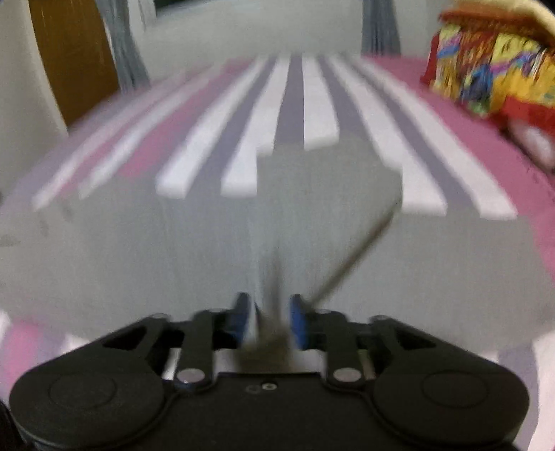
The surface at (396, 32) and the surface at (481, 268): which is further from the camera?
the surface at (396, 32)

Say which is nearer to the lens: the surface at (355, 205) or the surface at (208, 37).
the surface at (355, 205)

Is the surface at (121, 420) more in the foreground than the surface at (194, 239)?
yes

